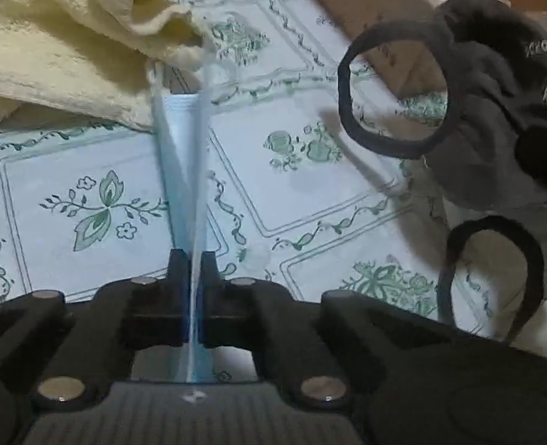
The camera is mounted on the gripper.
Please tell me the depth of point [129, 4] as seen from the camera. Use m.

Maybe 0.172 m.

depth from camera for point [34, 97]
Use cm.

17.4 cm.

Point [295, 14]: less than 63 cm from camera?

Yes.

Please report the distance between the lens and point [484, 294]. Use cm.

Point [484, 294] sits about 21.3 cm away.

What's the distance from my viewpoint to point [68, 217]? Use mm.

Roughly 173 mm from the viewpoint.

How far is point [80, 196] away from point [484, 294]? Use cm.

They're about 20.2 cm apart.

